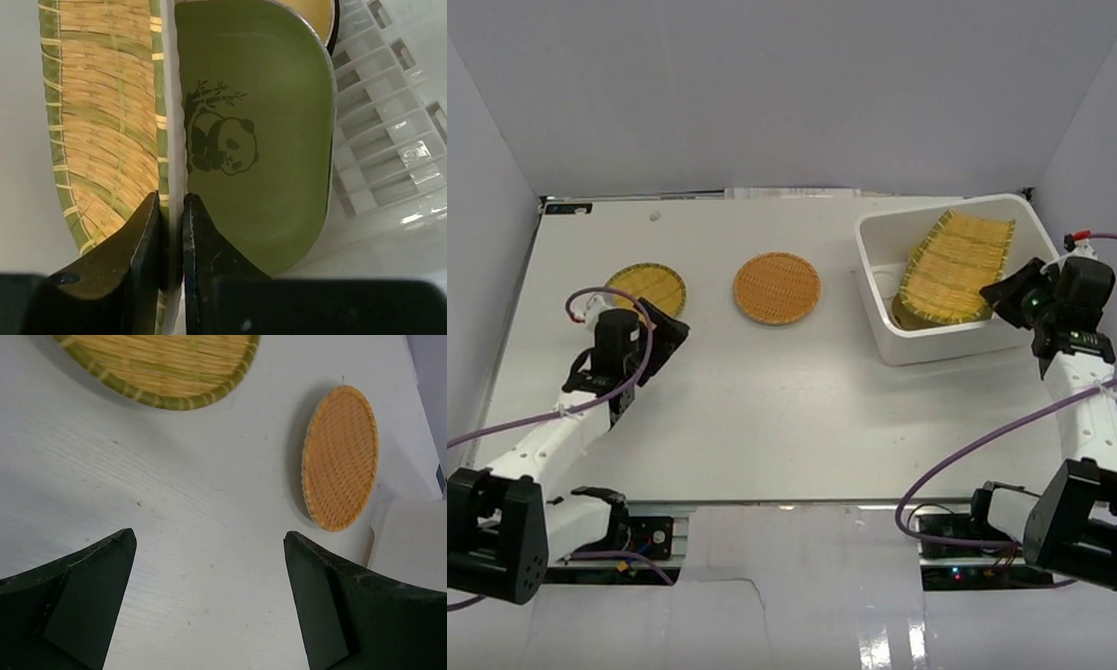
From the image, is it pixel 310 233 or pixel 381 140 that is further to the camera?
pixel 381 140

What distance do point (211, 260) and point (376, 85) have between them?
0.213m

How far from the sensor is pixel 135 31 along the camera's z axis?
19.5 centimetres

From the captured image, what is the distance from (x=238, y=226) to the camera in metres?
0.245

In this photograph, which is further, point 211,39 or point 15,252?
point 15,252

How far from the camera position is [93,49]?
0.210m

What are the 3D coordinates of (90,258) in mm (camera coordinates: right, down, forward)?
(-27, 19, 84)

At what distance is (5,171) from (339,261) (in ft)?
0.784

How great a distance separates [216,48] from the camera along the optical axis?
0.232 m

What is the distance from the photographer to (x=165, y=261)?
0.126 m

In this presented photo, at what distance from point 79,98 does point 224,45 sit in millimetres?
86

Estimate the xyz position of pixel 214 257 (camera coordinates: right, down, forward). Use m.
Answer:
(-0.002, 0.019, 0.086)

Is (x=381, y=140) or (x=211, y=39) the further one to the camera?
(x=381, y=140)

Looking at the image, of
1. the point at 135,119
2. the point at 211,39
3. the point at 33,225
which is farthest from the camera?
the point at 33,225

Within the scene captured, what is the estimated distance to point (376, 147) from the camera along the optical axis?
260 mm

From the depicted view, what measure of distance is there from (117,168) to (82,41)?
0.071m

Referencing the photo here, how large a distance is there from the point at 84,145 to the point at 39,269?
4.42 inches

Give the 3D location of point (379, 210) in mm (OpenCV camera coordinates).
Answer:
(95, 26, 258)

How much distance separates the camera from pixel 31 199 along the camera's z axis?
0.964 ft

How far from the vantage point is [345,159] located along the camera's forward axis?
26.8cm

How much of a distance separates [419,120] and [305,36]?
91 millimetres

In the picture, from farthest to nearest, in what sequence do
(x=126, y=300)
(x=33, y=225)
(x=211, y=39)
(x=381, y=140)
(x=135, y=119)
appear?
(x=33, y=225), (x=381, y=140), (x=211, y=39), (x=135, y=119), (x=126, y=300)

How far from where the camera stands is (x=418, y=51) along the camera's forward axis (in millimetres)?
251
